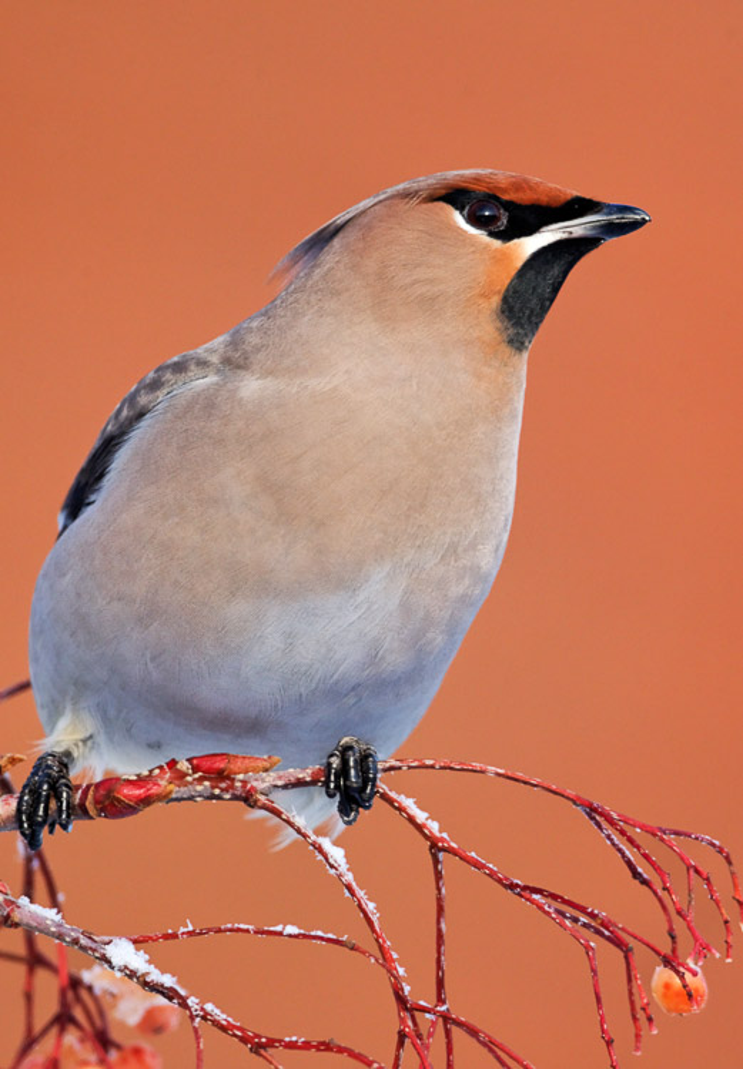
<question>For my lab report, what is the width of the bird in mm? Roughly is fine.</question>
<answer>63</answer>
